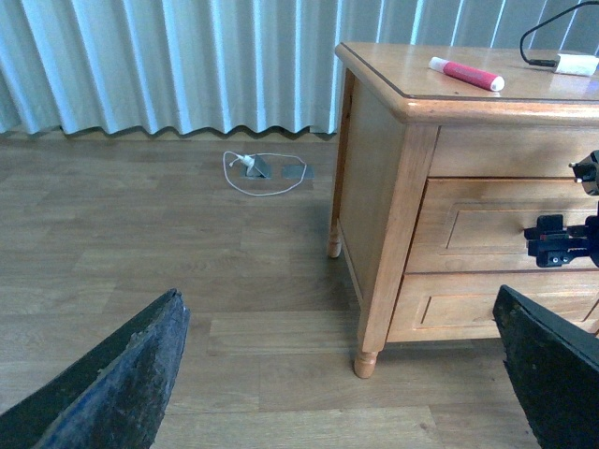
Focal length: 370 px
For this photo, is the surface at (133, 248) or the drawer at (477, 229) closer to the camera?
Answer: drawer at (477, 229)
Work out how far the surface at (116, 406) is from the camera's viewpoint. Use m. Digits only.
Answer: 0.071
Looking at this photo, what's the depth of the surface at (68, 271), in m? Digits only.
Answer: 0.910
How far is it from the drawer at (477, 229) over to the surface at (86, 379), in m? Digits only.
Answer: 0.501
